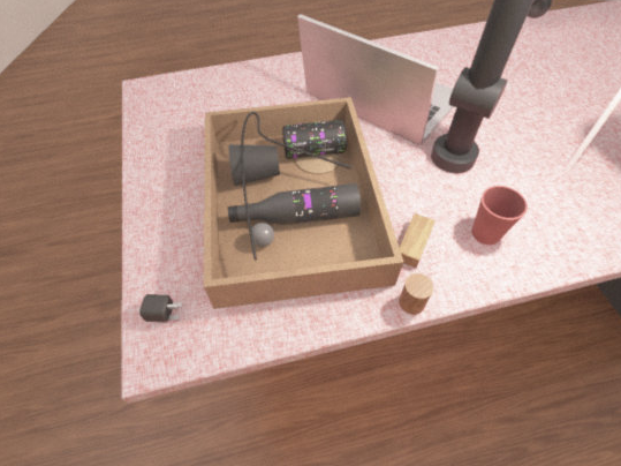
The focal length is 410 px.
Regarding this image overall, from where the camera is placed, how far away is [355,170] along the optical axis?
0.837 metres

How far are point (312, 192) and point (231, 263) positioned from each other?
188mm

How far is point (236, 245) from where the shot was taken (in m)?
0.734

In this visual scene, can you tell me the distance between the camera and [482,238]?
2.373 ft

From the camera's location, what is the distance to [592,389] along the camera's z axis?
145.3cm

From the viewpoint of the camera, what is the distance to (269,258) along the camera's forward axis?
71.6 cm

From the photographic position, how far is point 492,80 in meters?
0.681

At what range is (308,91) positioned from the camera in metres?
0.976

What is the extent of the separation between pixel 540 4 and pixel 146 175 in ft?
3.002

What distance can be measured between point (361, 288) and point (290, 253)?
13.7 cm

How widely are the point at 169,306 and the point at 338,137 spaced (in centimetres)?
43.8

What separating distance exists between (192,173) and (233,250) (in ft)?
0.707

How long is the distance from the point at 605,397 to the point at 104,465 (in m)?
1.688

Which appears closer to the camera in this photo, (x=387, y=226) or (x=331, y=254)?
(x=387, y=226)

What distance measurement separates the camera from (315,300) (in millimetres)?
674

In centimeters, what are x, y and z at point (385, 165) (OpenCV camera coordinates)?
(15.2, -13.7, 84.8)

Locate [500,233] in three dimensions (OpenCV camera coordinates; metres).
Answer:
(0.316, 0.001, 0.697)

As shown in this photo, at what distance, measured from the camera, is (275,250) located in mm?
726

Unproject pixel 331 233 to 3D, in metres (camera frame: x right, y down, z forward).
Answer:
(0.037, 0.001, 0.747)
